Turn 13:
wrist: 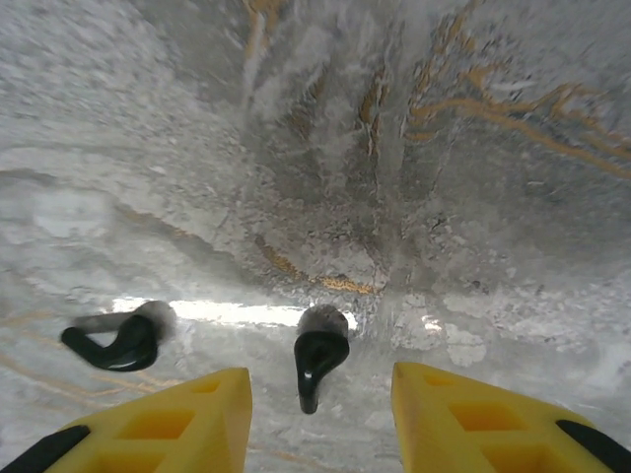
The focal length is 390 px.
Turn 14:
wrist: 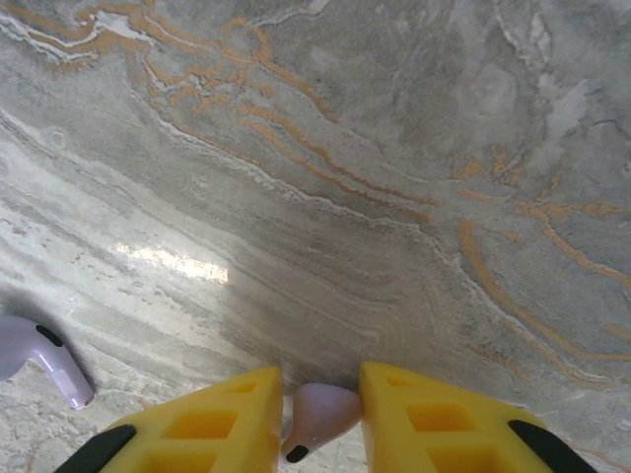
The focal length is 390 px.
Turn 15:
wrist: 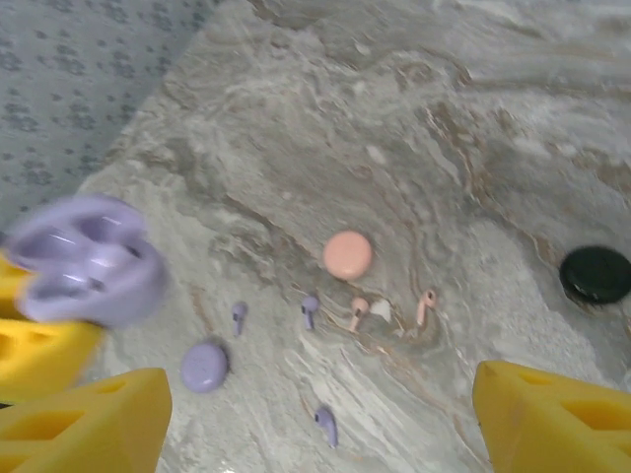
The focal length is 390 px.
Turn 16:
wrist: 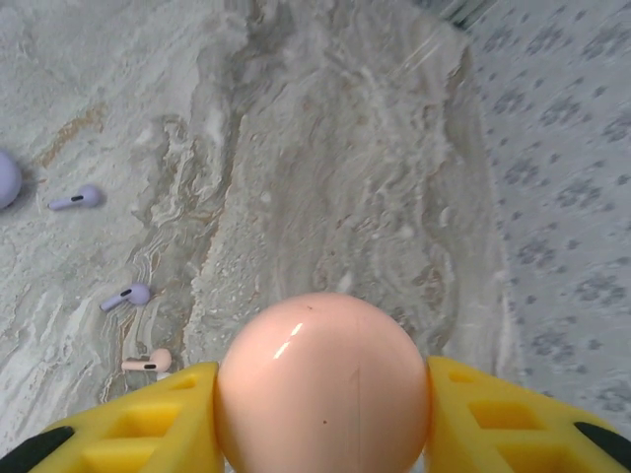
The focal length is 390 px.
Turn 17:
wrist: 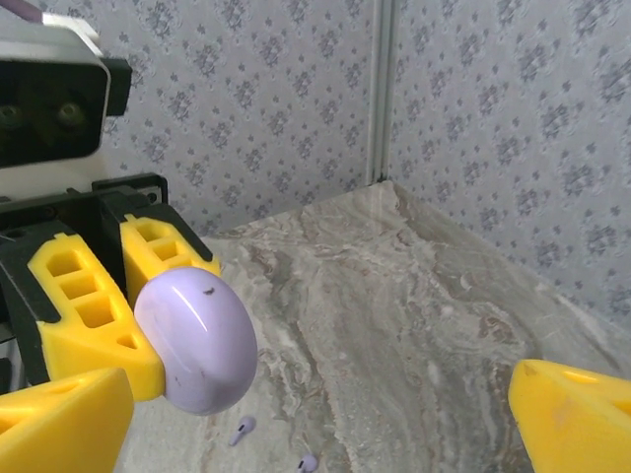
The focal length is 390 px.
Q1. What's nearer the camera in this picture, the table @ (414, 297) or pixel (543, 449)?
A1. pixel (543, 449)

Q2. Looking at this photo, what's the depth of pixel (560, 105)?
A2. 51.6 cm

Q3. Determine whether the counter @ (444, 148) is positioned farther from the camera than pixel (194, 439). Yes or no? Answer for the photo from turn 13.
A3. yes

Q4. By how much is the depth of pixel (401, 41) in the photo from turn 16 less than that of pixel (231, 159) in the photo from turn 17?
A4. 21.5 cm

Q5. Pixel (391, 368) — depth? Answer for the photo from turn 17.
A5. 48.3 cm

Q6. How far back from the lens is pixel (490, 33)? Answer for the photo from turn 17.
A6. 57.7 cm

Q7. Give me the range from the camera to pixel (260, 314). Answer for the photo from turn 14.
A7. 9.0 cm

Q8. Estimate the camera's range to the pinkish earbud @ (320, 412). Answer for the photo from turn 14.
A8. 8.8 cm

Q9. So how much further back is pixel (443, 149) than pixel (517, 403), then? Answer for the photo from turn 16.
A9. 44.6 cm

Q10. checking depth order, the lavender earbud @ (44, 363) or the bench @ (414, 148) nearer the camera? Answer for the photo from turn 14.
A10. the bench

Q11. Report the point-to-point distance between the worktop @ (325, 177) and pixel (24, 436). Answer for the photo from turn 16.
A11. 31.4 cm

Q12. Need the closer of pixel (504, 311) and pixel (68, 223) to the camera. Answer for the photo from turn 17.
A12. pixel (68, 223)

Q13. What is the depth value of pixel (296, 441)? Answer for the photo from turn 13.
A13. 13.6 cm

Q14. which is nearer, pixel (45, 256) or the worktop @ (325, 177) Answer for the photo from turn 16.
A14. pixel (45, 256)

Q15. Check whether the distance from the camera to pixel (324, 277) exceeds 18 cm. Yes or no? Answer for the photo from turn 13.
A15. no

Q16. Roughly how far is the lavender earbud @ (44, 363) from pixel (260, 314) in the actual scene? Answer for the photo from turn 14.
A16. 5.7 cm

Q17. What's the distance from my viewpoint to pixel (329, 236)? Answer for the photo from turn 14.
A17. 8.2 cm

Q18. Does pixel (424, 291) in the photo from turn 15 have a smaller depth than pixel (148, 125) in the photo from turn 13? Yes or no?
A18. no

